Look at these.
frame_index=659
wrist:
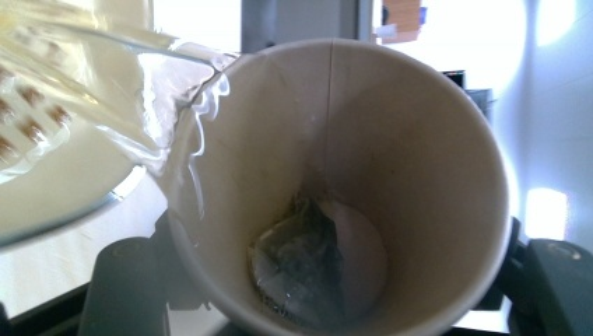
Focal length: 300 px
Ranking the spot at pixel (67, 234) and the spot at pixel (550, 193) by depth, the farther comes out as the spot at pixel (550, 193).
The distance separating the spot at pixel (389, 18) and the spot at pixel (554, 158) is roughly 2.12 metres.
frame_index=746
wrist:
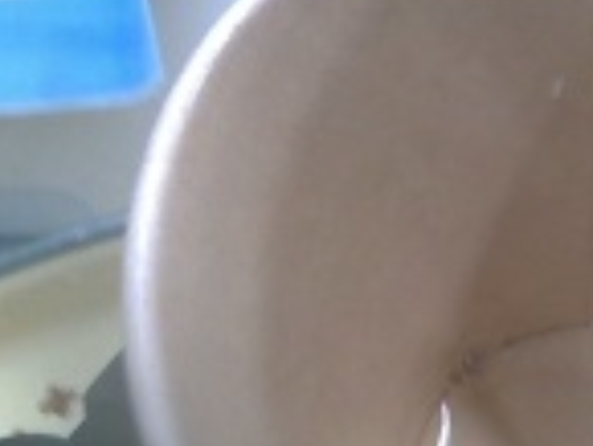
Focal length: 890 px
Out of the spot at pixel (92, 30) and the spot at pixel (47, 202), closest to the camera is the spot at pixel (92, 30).
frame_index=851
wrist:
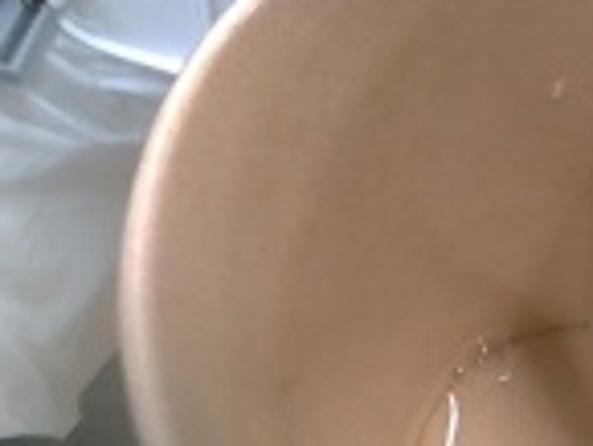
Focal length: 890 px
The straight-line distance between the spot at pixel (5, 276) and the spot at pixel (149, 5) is 0.08 metres.
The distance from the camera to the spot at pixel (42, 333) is 0.28 metres.
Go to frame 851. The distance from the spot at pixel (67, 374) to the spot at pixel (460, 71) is 0.21 metres.
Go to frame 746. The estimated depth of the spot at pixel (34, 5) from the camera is 0.16 metres.
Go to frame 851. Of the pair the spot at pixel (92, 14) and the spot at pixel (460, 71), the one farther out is the spot at pixel (92, 14).
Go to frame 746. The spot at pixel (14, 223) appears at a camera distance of 0.31 metres.
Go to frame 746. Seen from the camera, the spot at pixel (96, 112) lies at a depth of 0.25 metres.
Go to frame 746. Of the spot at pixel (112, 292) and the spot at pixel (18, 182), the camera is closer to the spot at pixel (112, 292).
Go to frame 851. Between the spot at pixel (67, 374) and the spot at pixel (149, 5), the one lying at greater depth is the spot at pixel (67, 374).
